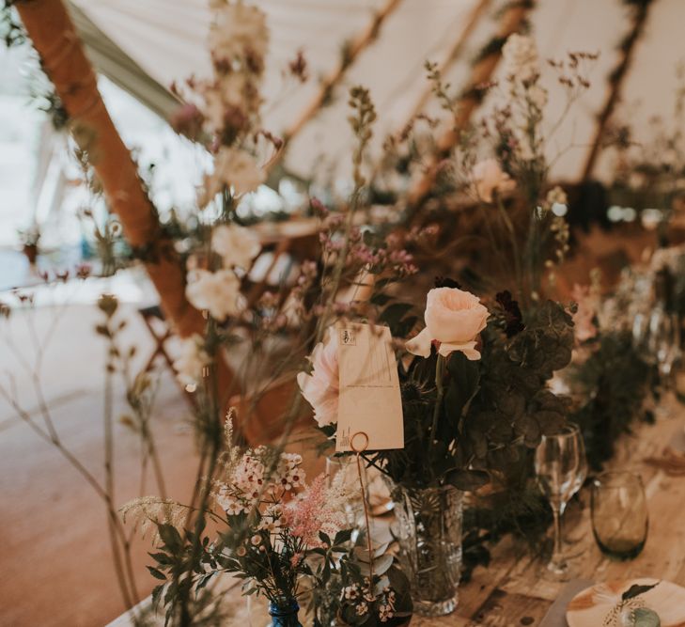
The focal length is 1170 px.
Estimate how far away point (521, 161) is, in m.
1.78
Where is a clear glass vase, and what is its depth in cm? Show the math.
Position in the image: (430, 545)
Opposite edges: (426, 488), (436, 616)
Size in pixels = √((436 - 426)² + (616 - 488)²) = 128 px
Real size ≈ 15.7 cm
Distance = focal length × real size / size in pixels = 1170 × 15.7 / 128 = 143.5 cm
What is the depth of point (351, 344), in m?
1.33
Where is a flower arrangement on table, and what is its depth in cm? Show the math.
Position in the image: (459, 417)
Opposite edges: (419, 609), (506, 293)
Size in pixels = √((506 - 419)² + (609 - 293)²) = 328 px
Real size ≈ 39.2 cm
Distance = focal length × real size / size in pixels = 1170 × 39.2 / 328 = 139.8 cm
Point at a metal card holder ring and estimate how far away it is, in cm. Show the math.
Position in the image: (361, 486)
Opposite edges: (357, 431), (372, 595)
Size in pixels = √((372 - 357)² + (595 - 431)²) = 165 px
Real size ≈ 18.5 cm
Distance = focal length × real size / size in pixels = 1170 × 18.5 / 165 = 131.2 cm
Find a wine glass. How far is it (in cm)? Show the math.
Position in the image: (561, 478)
Opposite edges: (555, 572), (563, 428)
Size in pixels = √((563 - 555)² + (572 - 428)²) = 144 px
Real size ≈ 19.2 cm
Distance = focal length × real size / size in pixels = 1170 × 19.2 / 144 = 156.0 cm
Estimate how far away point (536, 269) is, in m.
1.83
